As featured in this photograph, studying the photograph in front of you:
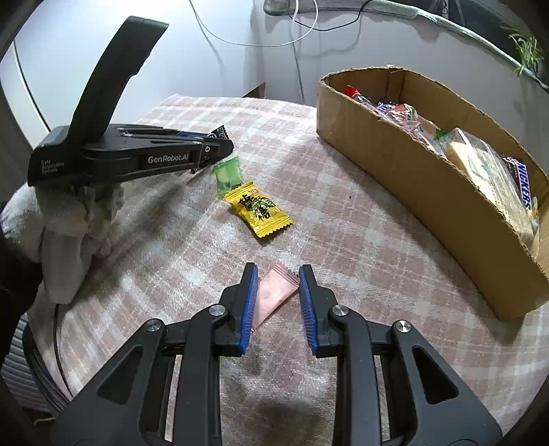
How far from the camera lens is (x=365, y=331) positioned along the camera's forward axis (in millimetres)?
63

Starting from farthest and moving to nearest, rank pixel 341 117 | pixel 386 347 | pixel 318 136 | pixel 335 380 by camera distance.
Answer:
pixel 318 136 → pixel 341 117 → pixel 335 380 → pixel 386 347

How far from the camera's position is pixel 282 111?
23.5 centimetres

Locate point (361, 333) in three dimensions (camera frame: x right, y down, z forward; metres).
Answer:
(0.031, 0.042, 0.063)

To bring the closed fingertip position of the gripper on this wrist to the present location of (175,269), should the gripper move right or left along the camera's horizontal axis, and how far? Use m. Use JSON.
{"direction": "left", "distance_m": 0.071}

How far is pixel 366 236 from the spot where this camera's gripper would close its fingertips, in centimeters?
6.5

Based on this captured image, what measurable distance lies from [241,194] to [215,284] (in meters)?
0.066

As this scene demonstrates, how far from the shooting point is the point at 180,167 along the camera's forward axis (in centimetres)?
12.2

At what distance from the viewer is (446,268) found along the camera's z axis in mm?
111

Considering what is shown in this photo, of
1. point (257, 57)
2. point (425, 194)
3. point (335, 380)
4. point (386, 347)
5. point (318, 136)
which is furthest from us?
point (257, 57)

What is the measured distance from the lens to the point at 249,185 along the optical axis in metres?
0.162

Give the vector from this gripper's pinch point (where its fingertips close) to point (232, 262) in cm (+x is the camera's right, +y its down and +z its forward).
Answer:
(-2.9, -0.7, 0.3)

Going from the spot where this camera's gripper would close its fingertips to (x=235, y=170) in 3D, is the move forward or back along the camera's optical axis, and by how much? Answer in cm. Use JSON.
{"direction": "forward", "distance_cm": 4.7}

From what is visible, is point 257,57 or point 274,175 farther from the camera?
point 257,57

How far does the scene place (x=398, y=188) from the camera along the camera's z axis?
137 mm

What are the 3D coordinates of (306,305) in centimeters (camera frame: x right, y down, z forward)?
(1.4, 4.0, 8.8)

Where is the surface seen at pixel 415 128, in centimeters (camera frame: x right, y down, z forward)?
(10.8, -6.8, 12.8)

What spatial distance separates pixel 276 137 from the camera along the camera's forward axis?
205mm

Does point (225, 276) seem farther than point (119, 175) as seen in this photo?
Yes

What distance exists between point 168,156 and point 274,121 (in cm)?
14.7

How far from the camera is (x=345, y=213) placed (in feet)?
0.478

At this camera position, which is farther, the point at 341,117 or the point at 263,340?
the point at 341,117

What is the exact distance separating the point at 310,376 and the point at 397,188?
13.8 cm

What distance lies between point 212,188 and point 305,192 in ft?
0.252

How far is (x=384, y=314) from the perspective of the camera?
0.340 ft

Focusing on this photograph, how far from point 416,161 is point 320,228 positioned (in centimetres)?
7.8

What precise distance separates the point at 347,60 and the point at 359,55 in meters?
0.038
